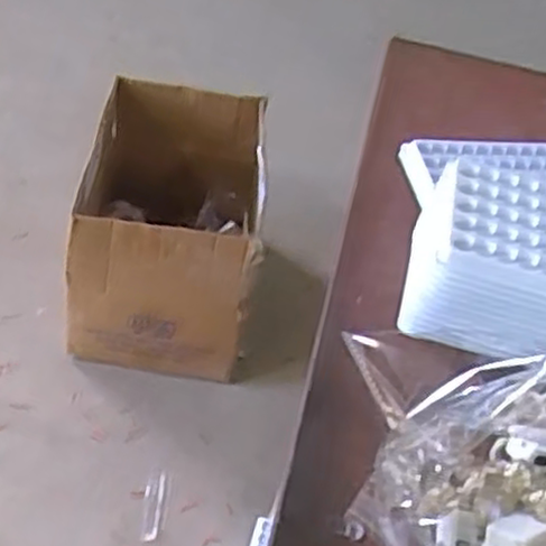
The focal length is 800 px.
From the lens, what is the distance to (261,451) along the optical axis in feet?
4.015

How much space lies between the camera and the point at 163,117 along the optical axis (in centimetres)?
139.4

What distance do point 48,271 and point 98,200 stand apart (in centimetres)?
15.9

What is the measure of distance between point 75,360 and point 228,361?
0.824 ft

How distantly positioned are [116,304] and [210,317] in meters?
0.144

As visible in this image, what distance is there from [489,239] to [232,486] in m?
0.819

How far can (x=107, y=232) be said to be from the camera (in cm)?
110.7

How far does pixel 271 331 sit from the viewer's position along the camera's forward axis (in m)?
1.487

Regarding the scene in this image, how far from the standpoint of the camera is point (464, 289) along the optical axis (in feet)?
1.516

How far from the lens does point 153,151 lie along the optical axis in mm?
1423

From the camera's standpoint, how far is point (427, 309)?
0.474 meters

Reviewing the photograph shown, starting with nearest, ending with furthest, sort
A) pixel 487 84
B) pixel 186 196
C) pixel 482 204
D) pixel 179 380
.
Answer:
pixel 482 204, pixel 487 84, pixel 179 380, pixel 186 196

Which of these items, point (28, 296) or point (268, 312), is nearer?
point (28, 296)

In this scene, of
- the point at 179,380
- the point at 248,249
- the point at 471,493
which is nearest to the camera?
the point at 471,493

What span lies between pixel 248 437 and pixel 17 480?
0.351m

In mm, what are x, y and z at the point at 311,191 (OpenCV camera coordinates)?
(71, -159, 1572)

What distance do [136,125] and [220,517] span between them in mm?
676

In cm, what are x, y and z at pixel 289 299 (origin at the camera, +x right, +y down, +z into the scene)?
(2.8, 4.9, 151.2)

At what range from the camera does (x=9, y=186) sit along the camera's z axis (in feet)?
5.000

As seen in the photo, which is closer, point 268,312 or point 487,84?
point 487,84

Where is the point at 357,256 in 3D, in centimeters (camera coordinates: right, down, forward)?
(5.3, -1.1, 53.2)

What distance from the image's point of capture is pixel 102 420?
4.088ft
